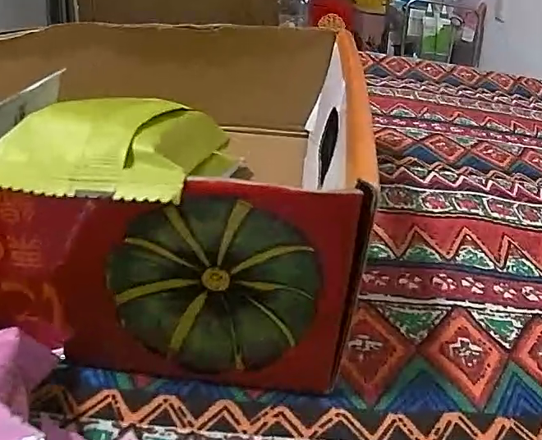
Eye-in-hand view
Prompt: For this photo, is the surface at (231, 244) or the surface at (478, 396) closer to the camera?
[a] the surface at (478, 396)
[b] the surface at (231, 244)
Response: [b] the surface at (231, 244)

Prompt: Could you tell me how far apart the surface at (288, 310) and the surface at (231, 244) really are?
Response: 2.5cm.

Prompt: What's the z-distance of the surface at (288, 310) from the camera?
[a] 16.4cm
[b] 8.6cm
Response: [a] 16.4cm

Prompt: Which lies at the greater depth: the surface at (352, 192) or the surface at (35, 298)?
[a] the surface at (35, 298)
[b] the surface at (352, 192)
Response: [a] the surface at (35, 298)

